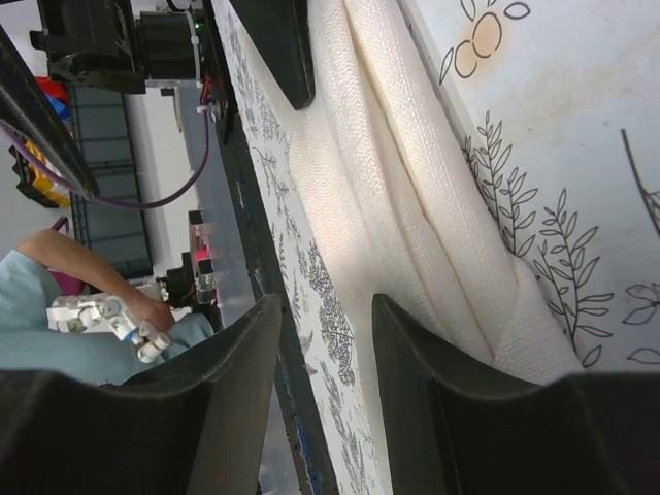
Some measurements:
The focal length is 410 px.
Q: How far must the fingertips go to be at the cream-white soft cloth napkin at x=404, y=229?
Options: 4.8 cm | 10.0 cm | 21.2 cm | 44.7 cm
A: 4.8 cm
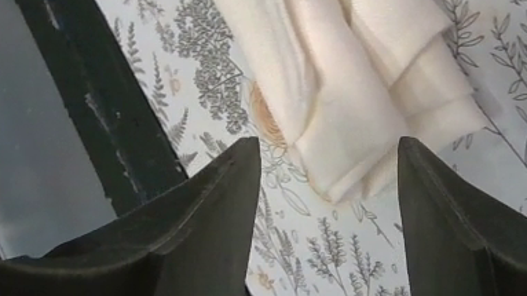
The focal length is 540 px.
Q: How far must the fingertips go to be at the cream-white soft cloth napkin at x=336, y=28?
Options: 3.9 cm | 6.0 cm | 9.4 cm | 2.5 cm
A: 6.0 cm
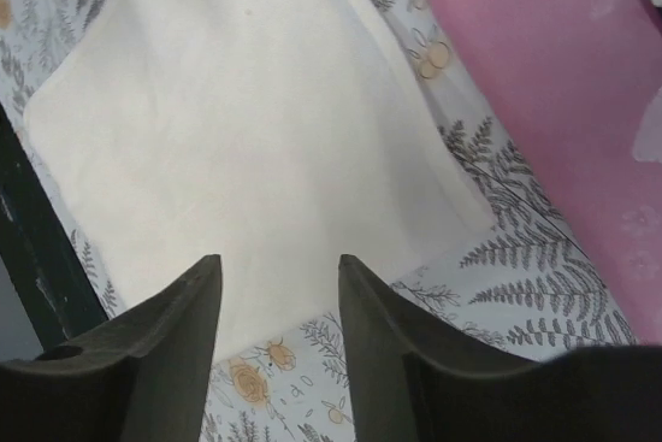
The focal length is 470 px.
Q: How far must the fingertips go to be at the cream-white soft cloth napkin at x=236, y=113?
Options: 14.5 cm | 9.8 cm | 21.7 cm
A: 14.5 cm
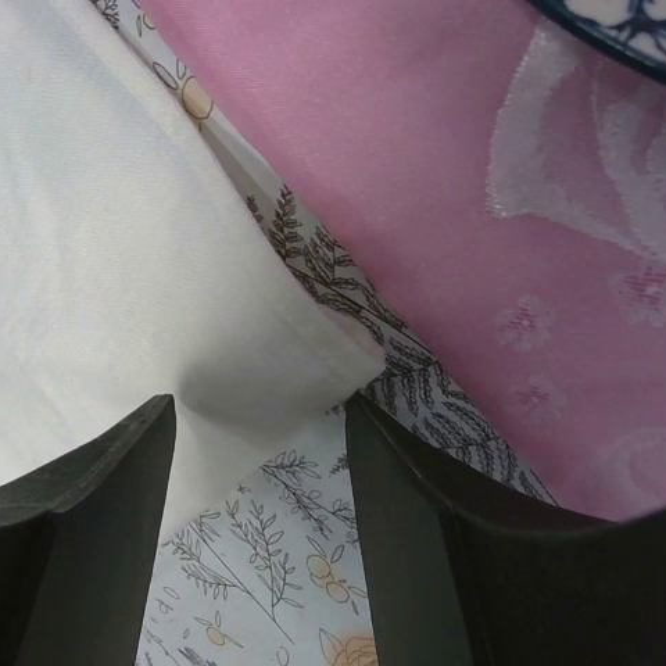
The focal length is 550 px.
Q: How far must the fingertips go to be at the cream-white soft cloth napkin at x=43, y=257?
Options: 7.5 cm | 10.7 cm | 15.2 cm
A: 10.7 cm
